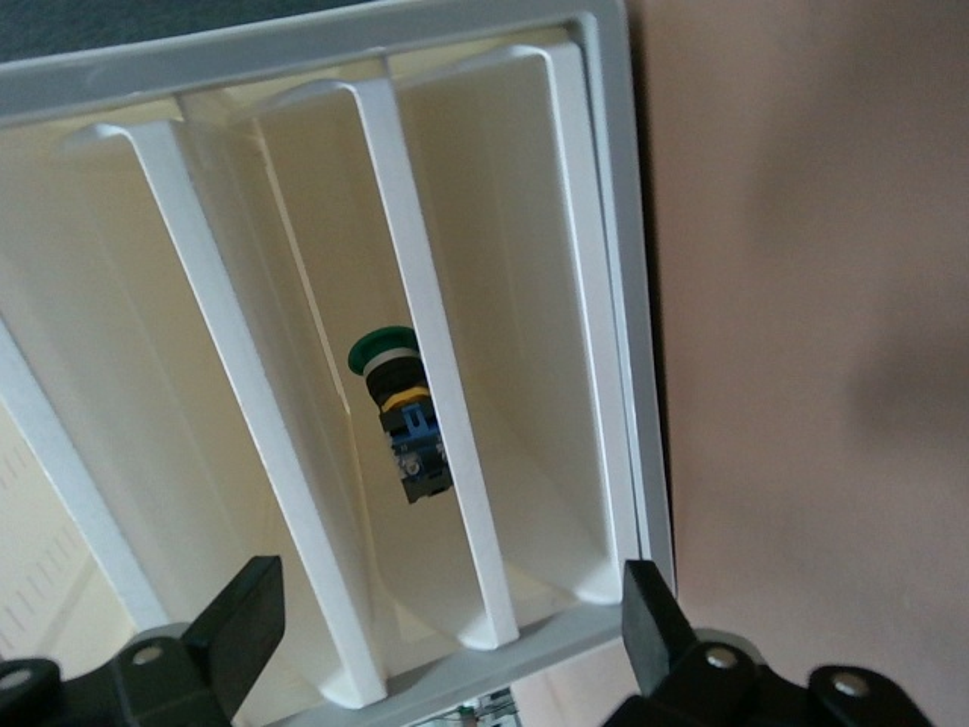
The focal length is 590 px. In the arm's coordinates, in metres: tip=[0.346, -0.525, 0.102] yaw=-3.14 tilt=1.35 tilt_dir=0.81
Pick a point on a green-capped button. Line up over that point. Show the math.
Green-capped button: at (397, 411)
Going straight down, the gripper lands at: (787, 475)
Gap right in the image ≈ -0.100 m
Gap up in the image ≈ -0.044 m (measured in the arm's xy plane; from this camera angle, the point appears above the landing spot)
Image right, in the arm's axes = (cos(yaw), sin(yaw)) = (cos(-3.14), sin(-3.14)) = (-1.000, -0.002)
Image up, in the arm's axes = (-sin(yaw), cos(yaw)) = (0.002, -1.000)
Move = gap right × image right + gap up × image up = -0.100 × (-1.000, -0.002) + (-0.044) × (0.002, -1.000) = (0.100, 0.044) m
Goal = tip + move = (0.346, -0.525) + (0.100, 0.044) = (0.446, -0.481) m
Distance to move = √(0.100² + 0.044²) = 0.109 m
Already lined up (within 0.02 m)? 0.109 ≥ 0.02, so no
